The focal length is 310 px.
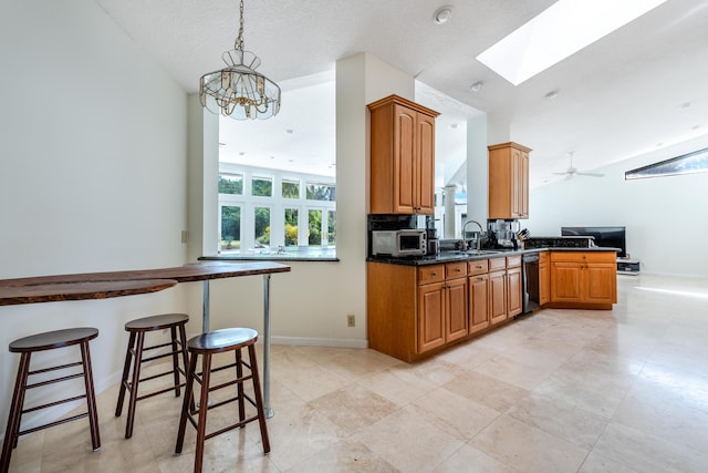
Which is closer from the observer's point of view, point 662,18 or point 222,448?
point 222,448

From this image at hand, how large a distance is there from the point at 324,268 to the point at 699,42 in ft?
16.1

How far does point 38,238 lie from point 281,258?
174cm

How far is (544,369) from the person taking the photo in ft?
8.41

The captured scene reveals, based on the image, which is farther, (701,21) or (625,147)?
(625,147)

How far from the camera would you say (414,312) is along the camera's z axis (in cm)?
262

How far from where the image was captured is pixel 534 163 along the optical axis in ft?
24.2

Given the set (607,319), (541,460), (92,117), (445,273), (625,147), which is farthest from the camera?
(625,147)

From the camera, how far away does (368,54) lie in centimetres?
299

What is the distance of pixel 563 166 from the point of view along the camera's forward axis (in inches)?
321

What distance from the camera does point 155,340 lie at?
2.86m

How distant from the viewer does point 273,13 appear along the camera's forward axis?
7.68 feet

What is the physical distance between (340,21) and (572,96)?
12.1 ft

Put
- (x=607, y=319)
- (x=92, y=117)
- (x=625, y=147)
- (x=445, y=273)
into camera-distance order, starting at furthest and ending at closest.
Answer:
(x=625, y=147), (x=607, y=319), (x=445, y=273), (x=92, y=117)

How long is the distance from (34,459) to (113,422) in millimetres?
344

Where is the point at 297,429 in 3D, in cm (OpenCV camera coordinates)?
(-33, 111, 179)

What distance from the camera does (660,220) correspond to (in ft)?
25.1

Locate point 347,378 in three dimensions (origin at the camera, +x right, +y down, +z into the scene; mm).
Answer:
(-47, 1099, 2410)

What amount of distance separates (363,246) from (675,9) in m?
3.67

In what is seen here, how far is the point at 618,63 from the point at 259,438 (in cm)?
521

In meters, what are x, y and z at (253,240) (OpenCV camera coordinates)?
(-2.54, 0.11, 7.89)

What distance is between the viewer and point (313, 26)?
2.54m

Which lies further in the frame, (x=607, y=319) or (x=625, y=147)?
(x=625, y=147)
